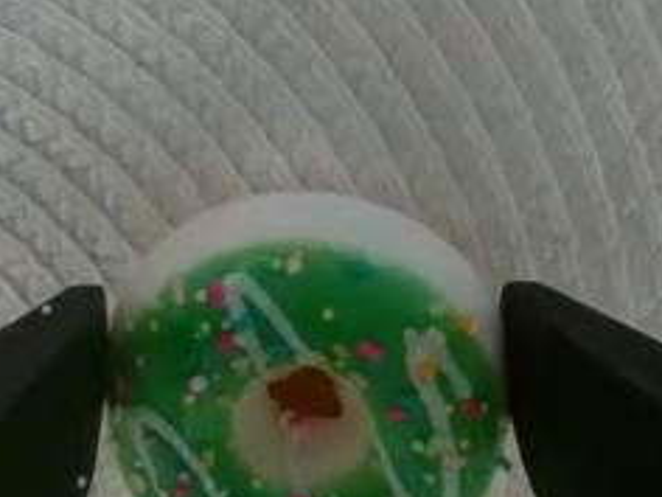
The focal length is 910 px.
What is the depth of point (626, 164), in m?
0.103
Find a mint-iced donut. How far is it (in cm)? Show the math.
Location: (307, 391)
Endpoints: (113, 394), (500, 394)
Size in the image = 500 - 113 = 387 px
True size ≈ 4.1 cm
Depth = focal length * true size / size in the image = 910 * 4.1 / 387 = 9.6 cm
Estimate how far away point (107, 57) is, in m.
0.105
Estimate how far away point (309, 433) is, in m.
0.098
